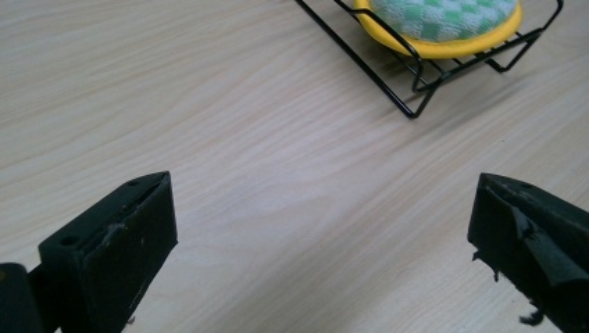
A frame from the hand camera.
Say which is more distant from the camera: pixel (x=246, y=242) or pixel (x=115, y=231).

pixel (x=246, y=242)

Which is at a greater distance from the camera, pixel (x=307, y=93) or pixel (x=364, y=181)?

pixel (x=307, y=93)

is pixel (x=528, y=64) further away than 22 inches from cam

no

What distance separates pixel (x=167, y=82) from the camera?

approximately 9.3 inches

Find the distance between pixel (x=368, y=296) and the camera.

approximately 6.6 inches

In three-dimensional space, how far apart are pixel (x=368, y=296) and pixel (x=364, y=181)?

approximately 2.8 inches

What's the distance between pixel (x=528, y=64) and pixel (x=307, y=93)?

approximately 8.0 inches

